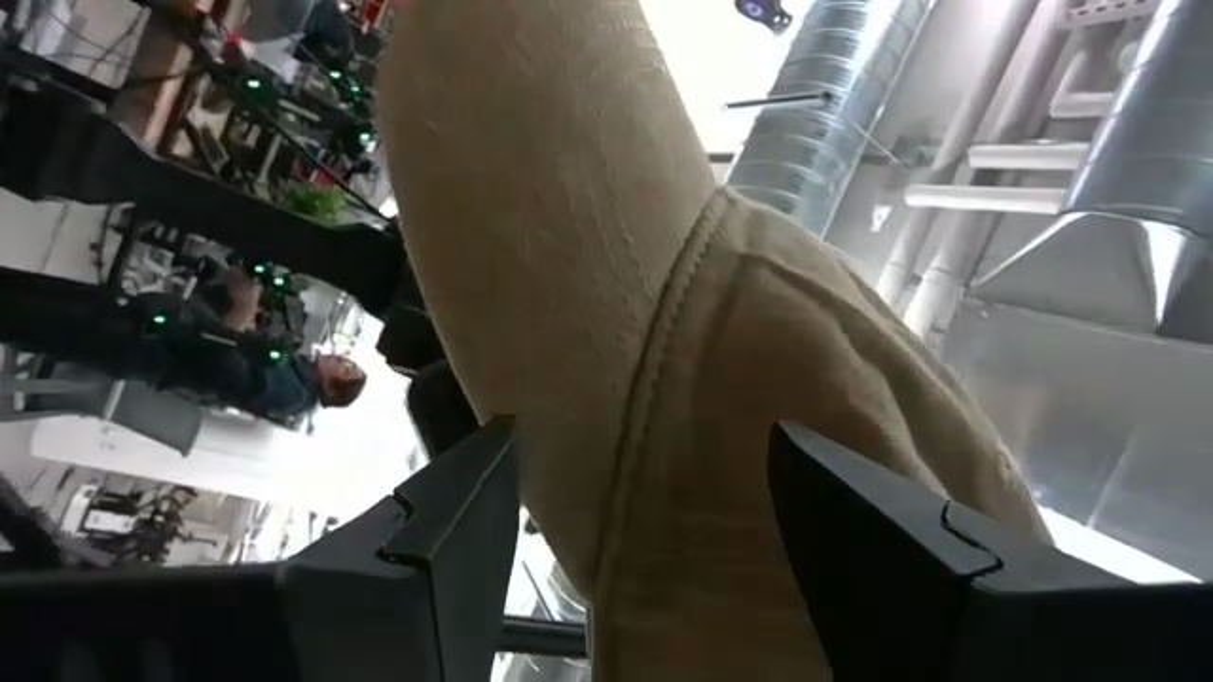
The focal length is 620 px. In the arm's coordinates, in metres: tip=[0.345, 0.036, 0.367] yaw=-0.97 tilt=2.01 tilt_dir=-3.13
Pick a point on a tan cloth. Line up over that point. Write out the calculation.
Tan cloth: at (626, 324)
Where the gripper would land: (667, 453)
Gap right in the image ≈ -0.002 m
Gap up in the image ≈ -0.024 m (as if seen from straight overhead; perspective puts the point's pixel above the landing spot)
Image right, in the arm's axes = (cos(yaw), sin(yaw)) = (cos(-0.97), sin(-0.97)) = (0.565, -0.825)
Image up, in the arm's axes = (-sin(yaw), cos(yaw)) = (0.825, 0.565)
Move = gap right × image right + gap up × image up = -0.002 × (0.565, -0.825) + (-0.024) × (0.825, 0.565) = (-0.021, -0.012) m
Goal = tip + move = (0.345, 0.036) + (-0.021, -0.012) = (0.324, 0.024) m
Distance to move = √((-0.021)² + (-0.012)²) = 0.024 m
Already lined up (within 0.02 m)? 0.024 ≥ 0.02, so no
